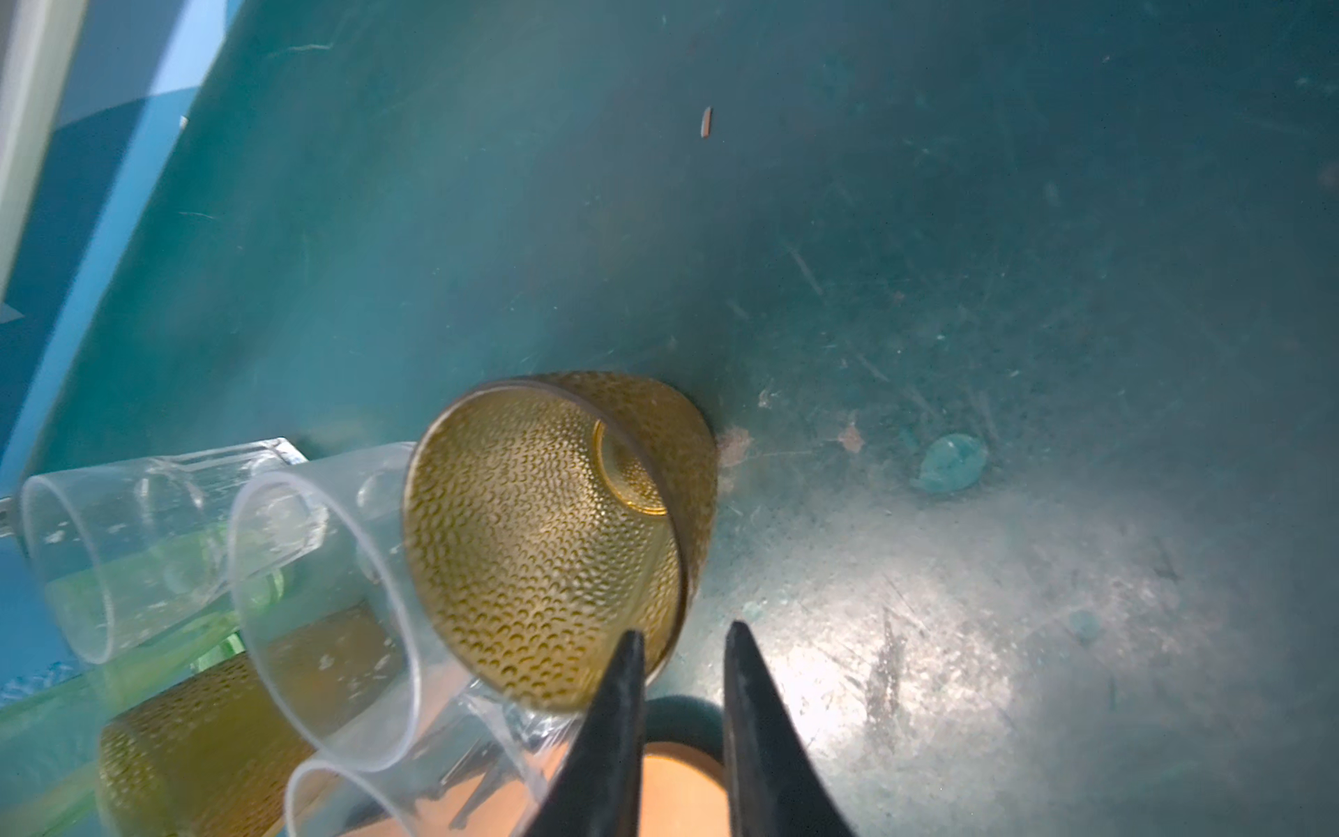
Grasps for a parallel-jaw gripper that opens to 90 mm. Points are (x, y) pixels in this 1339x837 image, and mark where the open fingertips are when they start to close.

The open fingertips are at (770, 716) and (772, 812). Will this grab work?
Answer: No

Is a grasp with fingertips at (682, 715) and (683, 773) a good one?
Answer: Yes

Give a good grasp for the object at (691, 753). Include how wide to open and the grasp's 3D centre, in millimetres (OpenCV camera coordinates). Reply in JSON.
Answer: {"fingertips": [[688, 717], [691, 776]], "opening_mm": 26, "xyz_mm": [6, 140, 193]}

